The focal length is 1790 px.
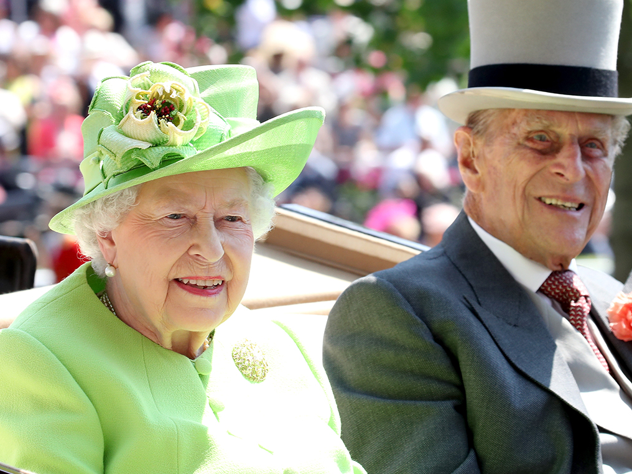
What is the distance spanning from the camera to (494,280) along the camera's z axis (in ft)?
15.9

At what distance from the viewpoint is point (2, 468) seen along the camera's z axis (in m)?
2.99

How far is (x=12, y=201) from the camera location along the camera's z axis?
42.9 feet

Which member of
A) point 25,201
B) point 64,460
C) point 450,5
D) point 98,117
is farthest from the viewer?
point 25,201

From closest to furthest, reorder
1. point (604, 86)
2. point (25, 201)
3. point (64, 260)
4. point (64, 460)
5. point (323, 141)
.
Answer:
point (64, 460) < point (604, 86) < point (64, 260) < point (25, 201) < point (323, 141)

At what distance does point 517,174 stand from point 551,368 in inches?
27.5

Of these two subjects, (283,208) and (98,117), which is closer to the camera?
(98,117)

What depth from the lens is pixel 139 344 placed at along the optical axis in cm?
361

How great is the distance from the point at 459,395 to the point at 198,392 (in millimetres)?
1017

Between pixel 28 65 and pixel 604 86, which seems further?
pixel 28 65

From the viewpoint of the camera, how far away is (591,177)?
200 inches

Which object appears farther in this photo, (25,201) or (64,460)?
(25,201)

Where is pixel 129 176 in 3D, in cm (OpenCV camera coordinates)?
(-36, -12, 348)

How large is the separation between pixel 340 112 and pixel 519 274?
11731 millimetres

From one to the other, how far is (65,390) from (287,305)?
2681 millimetres

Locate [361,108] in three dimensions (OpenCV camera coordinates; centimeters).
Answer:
(43, -121, 1689)

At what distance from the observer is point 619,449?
4.61 meters

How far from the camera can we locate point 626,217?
12.5 meters

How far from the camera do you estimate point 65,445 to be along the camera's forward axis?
312 cm

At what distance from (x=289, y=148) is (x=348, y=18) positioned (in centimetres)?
1203

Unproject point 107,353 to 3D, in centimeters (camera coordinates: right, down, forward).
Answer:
(-40, 23, 348)

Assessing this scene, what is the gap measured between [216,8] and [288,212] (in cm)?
566

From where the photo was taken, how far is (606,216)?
16.2 metres
